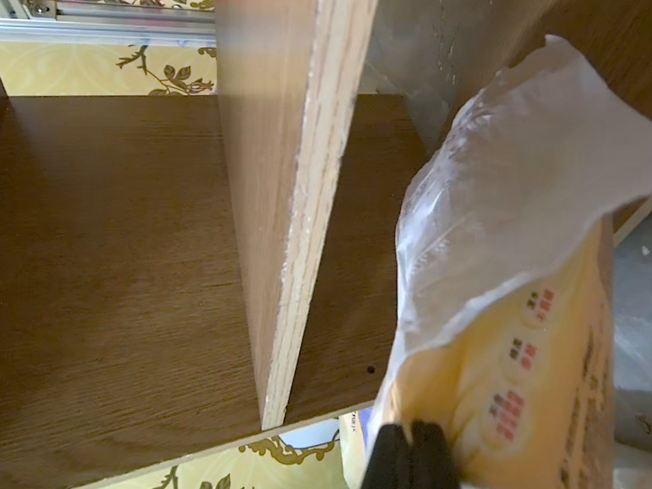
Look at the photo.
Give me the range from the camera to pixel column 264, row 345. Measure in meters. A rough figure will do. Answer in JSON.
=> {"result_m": 0.21}
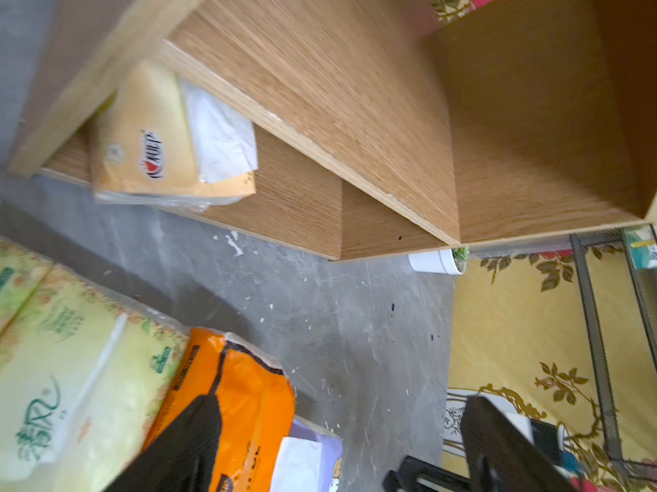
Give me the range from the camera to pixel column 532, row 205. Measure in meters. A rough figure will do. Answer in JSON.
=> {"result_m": 0.29}
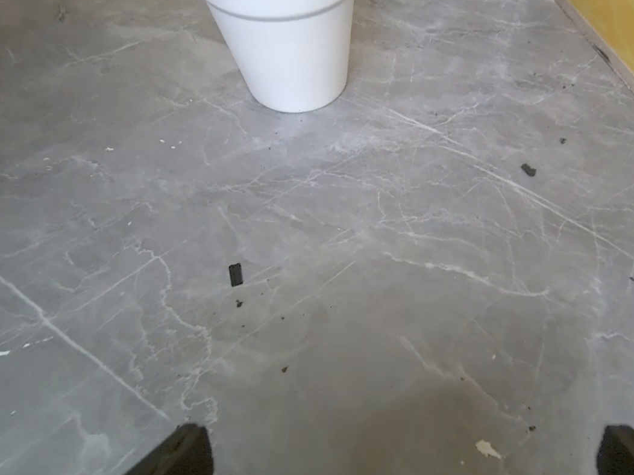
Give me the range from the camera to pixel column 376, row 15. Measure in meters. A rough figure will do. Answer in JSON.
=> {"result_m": 0.33}
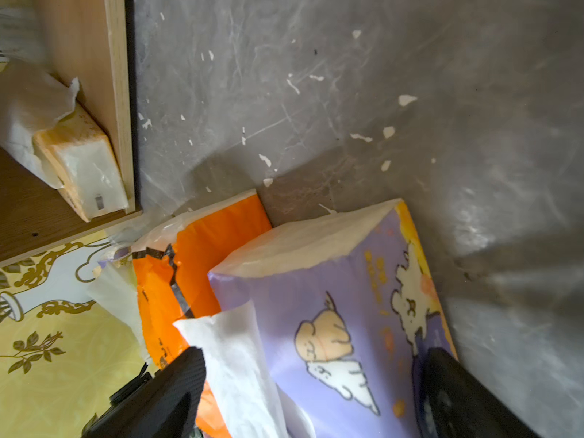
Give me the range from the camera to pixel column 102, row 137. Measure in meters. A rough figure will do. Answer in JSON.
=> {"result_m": 0.26}
